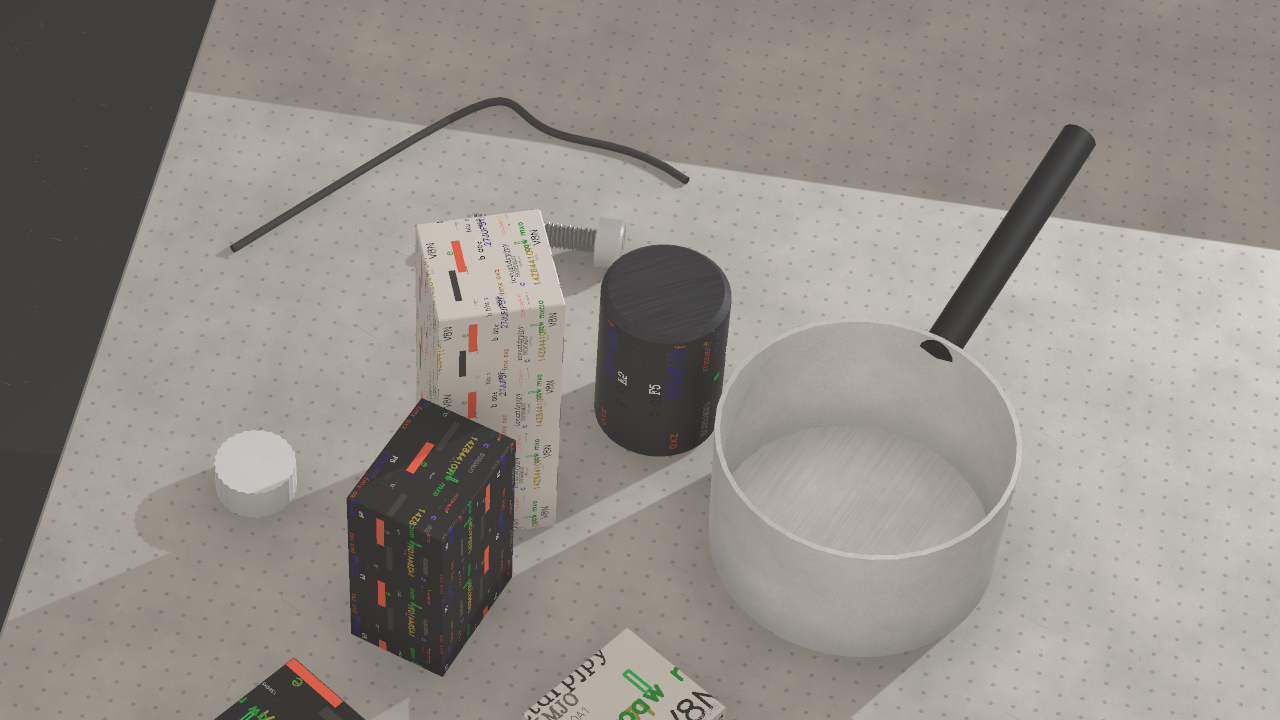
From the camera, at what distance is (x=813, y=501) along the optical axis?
193.6 cm

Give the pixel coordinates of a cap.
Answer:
(255,473)

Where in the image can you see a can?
[661,349]

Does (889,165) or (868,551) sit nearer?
(868,551)

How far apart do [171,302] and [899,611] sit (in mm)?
488

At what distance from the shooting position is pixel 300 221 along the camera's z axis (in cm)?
206.0

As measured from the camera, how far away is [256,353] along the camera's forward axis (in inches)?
78.43

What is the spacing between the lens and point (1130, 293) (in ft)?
6.740

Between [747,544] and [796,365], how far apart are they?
12.9 centimetres

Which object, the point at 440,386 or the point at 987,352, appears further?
the point at 987,352

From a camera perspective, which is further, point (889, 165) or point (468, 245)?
point (889, 165)

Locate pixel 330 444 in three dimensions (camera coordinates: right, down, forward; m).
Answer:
(-0.179, 0.049, 1.951)

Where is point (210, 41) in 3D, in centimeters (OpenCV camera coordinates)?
(-27.5, -20.4, 215.5)

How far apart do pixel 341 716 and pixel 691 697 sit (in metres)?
0.252

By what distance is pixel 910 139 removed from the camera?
2129 mm

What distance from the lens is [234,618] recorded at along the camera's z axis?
1.870m

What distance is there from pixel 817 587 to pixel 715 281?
0.624 ft

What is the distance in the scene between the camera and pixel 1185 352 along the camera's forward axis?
2026 mm

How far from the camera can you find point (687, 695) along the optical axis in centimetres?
182.0
